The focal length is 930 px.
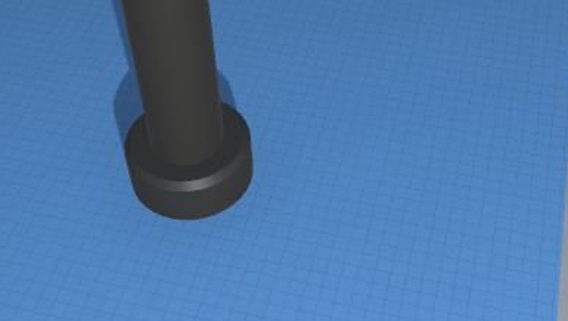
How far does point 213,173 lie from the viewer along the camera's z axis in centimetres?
52.7

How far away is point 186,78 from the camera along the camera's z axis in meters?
0.480

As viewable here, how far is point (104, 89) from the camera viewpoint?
622 millimetres

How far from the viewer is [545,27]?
2.128 ft

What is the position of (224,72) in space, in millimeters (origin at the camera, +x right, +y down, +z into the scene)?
(-40, -60, 628)

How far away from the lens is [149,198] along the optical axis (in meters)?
0.540

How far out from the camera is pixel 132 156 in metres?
0.537

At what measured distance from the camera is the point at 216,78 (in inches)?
19.90

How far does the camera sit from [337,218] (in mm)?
548

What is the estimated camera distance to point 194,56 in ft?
1.547
